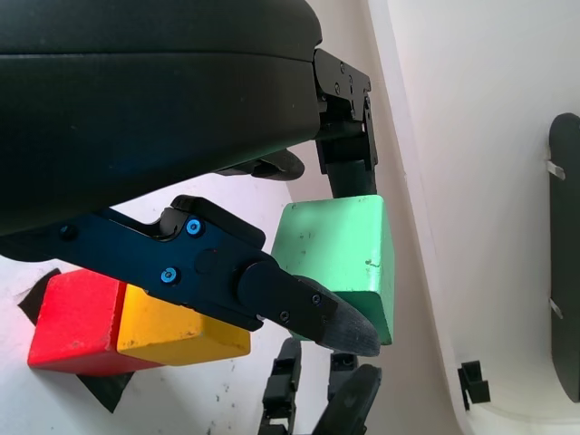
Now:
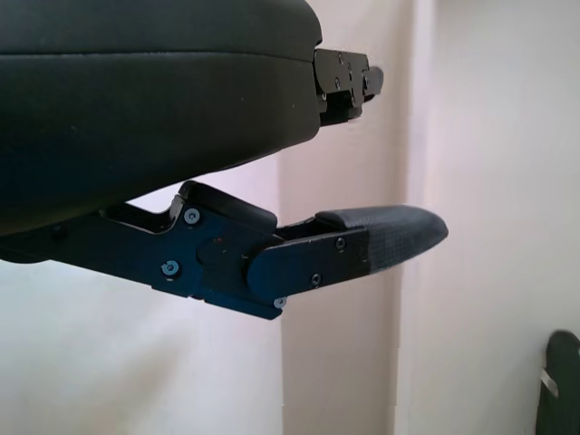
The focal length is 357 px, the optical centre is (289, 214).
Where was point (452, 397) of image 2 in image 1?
[467, 214]
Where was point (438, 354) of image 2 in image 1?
[445, 178]
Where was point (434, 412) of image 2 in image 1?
[453, 233]
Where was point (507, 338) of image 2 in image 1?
[509, 142]
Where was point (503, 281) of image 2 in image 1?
[495, 83]
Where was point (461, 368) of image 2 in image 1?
[470, 184]
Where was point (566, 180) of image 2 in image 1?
out of view
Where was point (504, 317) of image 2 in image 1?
[503, 121]
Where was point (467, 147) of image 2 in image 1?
out of view
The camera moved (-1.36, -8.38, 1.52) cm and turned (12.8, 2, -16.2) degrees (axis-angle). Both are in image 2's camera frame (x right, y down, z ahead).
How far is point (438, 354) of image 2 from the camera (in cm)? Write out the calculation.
In image 1: (445, 178)
Lens distortion: small
With the camera's turn undone = (445, 178) rotated by (-12.8, -2, 16.2) degrees = (425, 300)
Disparity in y = 300 - 354 = -54 px
Pixels from centre = 300 - 214 = 86 px
Depth = (focal length * move down - pixels from centre * move ahead) / disparity = (357 * (-8.38) - 86 * 1.52) / (-54) = (-2991.66 - 130.72) / (-54) = -3122.38 / (-54) = 57.8 cm
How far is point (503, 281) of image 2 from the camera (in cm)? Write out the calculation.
In image 1: (495, 83)
Lens distortion: small
With the camera's turn undone = (495, 83) rotated by (-12.8, -2, 16.2) degrees = (488, 225)
Disparity in y = 225 - 281 = -56 px
Pixels from centre = 225 - 214 = 11 px
Depth = (focal length * move down - pixels from centre * move ahead) / disparity = (357 * (-8.38) - 11 * 1.52) / (-56) = (-2991.66 - 16.72) / (-56) = -3008.38 / (-56) = 53.7 cm
